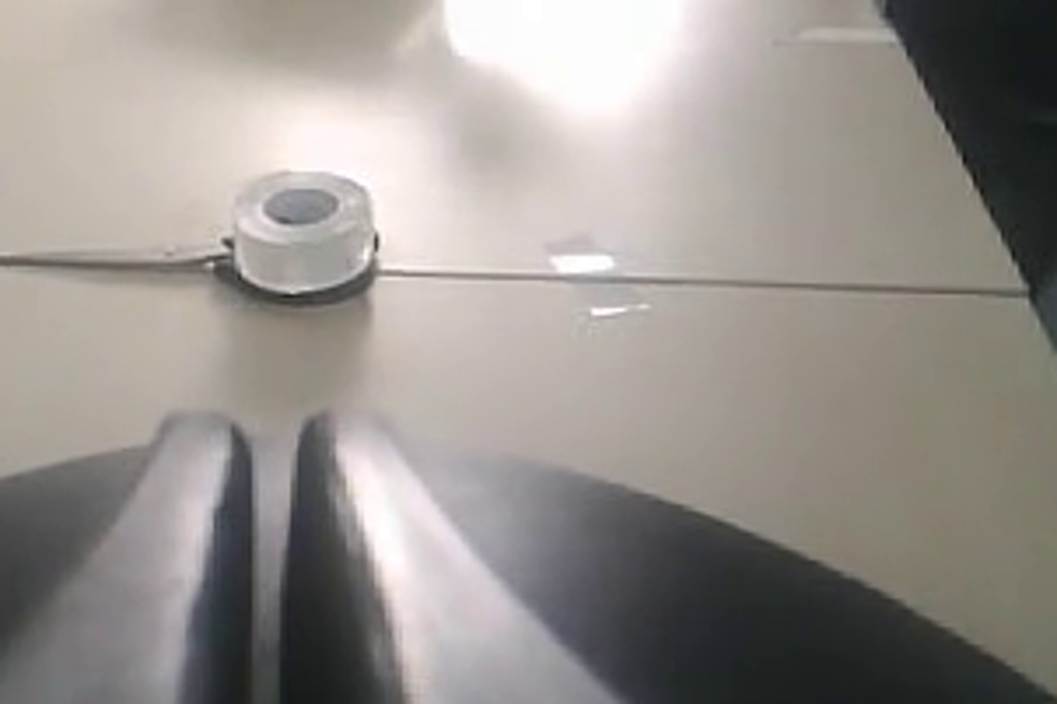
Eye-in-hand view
the tape roll located at (302, 232) z-depth (millimetres):
788
the tape roll located at (302, 232) - width (millimetres):
66
